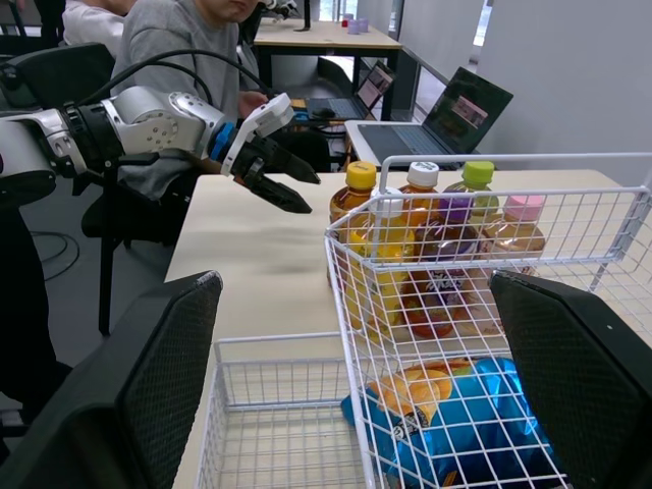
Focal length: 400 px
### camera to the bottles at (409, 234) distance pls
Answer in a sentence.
Measured from the camera, the bottles at (409, 234) is 0.355 meters away.

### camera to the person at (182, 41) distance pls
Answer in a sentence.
Measured from the camera, the person at (182, 41) is 0.879 meters away.

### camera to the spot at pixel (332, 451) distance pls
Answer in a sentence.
Measured from the camera, the spot at pixel (332, 451) is 0.347 meters away.

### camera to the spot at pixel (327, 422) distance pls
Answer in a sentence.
Measured from the camera, the spot at pixel (327, 422) is 0.369 meters away.

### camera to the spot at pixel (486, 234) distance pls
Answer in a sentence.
Measured from the camera, the spot at pixel (486, 234) is 0.363 meters away.

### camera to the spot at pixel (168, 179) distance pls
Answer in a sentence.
Measured from the camera, the spot at pixel (168, 179) is 1.070 meters away.

